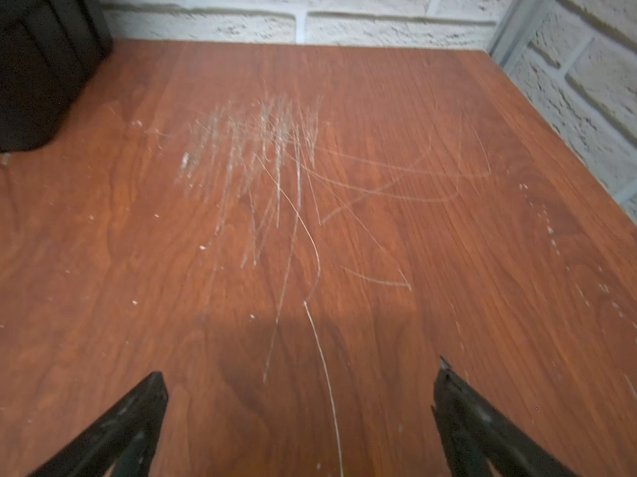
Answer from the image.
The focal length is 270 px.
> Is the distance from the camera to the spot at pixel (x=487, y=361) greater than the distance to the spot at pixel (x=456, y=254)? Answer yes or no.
no
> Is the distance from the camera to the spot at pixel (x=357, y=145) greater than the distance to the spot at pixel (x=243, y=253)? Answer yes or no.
yes
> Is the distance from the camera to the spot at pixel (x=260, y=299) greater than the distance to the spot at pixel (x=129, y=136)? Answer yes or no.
no
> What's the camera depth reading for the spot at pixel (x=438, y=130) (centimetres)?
The photo places the spot at pixel (x=438, y=130) at a depth of 25.6 centimetres.
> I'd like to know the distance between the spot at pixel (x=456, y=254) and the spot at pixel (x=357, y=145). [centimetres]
The distance of the spot at pixel (x=456, y=254) from the spot at pixel (x=357, y=145) is about 11.4 centimetres.
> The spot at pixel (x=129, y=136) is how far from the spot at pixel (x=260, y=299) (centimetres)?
The distance separating the spot at pixel (x=260, y=299) and the spot at pixel (x=129, y=136) is roughly 17.7 centimetres.
